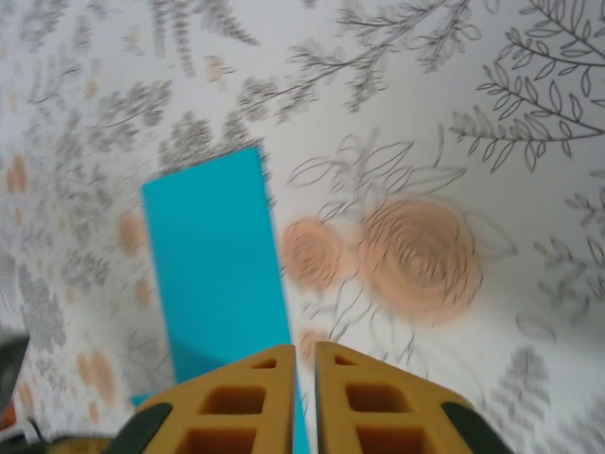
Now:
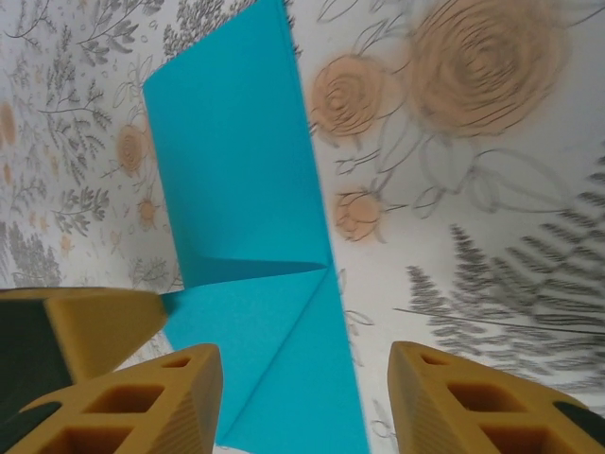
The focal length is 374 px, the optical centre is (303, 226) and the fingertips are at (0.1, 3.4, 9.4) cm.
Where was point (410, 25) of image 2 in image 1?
[363, 213]
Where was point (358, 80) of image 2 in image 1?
[321, 243]
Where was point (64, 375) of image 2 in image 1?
out of view
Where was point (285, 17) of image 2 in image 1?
[260, 171]
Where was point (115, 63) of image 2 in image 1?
[118, 156]
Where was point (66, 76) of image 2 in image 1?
[74, 151]
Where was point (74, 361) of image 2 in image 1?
out of view
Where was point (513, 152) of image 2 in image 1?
[442, 343]
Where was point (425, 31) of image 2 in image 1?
[375, 222]
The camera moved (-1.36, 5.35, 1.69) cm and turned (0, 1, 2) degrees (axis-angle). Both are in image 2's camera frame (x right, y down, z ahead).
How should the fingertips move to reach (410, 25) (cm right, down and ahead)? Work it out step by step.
Match in image 1: (363, 213)
Lens distortion: small
Corrected for the turn = (363, 213) rotated by (0, -1, -2) degrees = (356, 211)
Parallax in y = 211 - 25 = 186 px
Pixels from centre = 211 - 226 = -15 px
Depth = (focal length * move down - pixels from centre * move ahead) / parallax = (374 * 5.35 - (-15) * 1.69) / 186 = (2000.9 - (-25.35)) / 186 = 2026.25 / 186 = 10.9 cm
Right of the camera = (x - centre x) * depth / focal length = (410 - 303) * 10.9 / 374 = 3.1 cm
Down from the camera = (y - centre y) * depth / focal length = (25 - 226) * 10.9 / 374 = -5.9 cm
From the fingertips = (right, down, depth) - fingertips = (3.1, -5.9, 10.9) - (0.1, 3.4, 9.4) = (3.0, -9.3, 1.5) cm
Between the fingers? no
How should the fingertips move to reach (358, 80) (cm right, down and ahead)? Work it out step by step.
Match in image 1: (321, 243)
Lens distortion: small
Corrected for the turn = (321, 243) rotated by (0, -1, -2) degrees = (315, 242)
Parallax in y = 242 - 80 = 162 px
Pixels from centre = 242 - 226 = 16 px
Depth = (focal length * move down - pixels from centre * move ahead) / parallax = (374 * 5.35 - 16 * 1.69) / 162 = (2000.9 - 27.04) / 162 = 1973.86 / 162 = 12.2 cm
Right of the camera = (x - centre x) * depth / focal length = (358 - 303) * 12.2 / 374 = 1.8 cm
Down from the camera = (y - centre y) * depth / focal length = (80 - 226) * 12.2 / 374 = -4.8 cm
From the fingertips = (right, down, depth) - fingertips = (1.8, -4.8, 12.2) - (0.1, 3.4, 9.4) = (1.7, -8.2, 2.8) cm
Between the fingers? no
